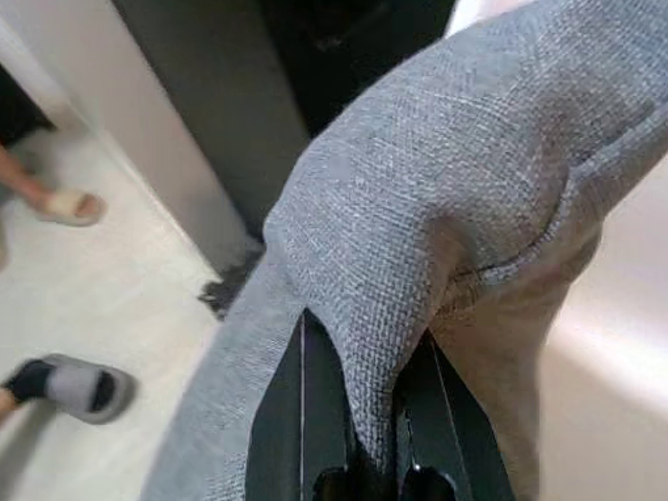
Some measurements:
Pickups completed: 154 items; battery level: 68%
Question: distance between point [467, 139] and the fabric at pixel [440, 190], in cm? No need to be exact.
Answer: around 1 cm

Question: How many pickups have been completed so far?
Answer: So far, 154 items have been picked up.

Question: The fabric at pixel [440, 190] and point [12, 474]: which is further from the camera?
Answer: point [12, 474]

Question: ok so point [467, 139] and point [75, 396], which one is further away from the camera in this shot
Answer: point [75, 396]

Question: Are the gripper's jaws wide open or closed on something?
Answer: Closed on the fabric

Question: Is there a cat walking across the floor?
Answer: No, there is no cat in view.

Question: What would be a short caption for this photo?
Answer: Gripper pinching grey woven fabric

